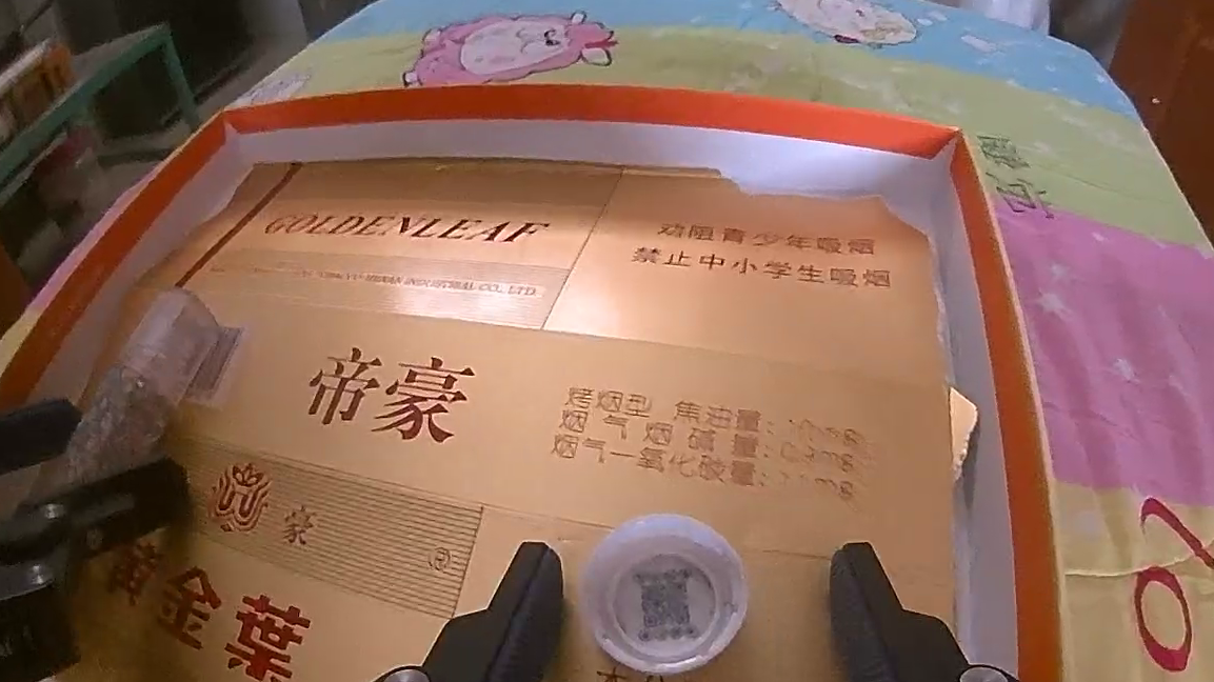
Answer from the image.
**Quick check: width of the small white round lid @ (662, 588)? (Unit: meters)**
roughly 0.030 m

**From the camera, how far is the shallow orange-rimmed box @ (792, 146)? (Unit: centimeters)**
roughly 19.9 cm

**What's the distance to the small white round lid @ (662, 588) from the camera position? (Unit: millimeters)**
roughly 116 mm

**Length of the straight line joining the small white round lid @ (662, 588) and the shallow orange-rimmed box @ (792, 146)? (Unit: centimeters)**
roughly 14.7 cm

